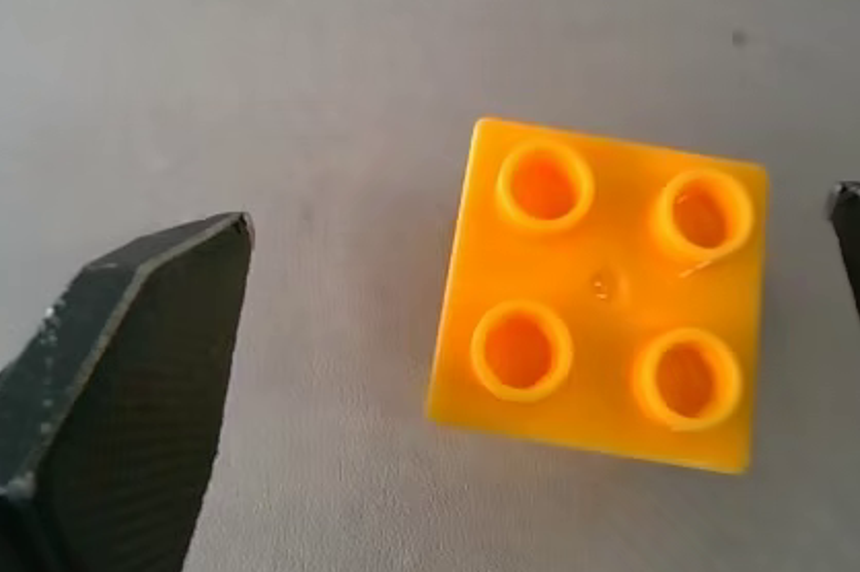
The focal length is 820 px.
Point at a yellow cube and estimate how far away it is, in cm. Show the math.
Pixel: (599, 330)
Edge pixels: (451, 269), (757, 321)
Size in the image = √((757 - 451)² + (321 - 269)²) = 310 px
Actual size ≈ 3.6 cm
Depth = focal length · actual size / size in the image = 820 · 3.6 / 310 = 9.5 cm
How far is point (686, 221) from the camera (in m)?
0.10
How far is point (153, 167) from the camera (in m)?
0.12
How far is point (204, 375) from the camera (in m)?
0.09
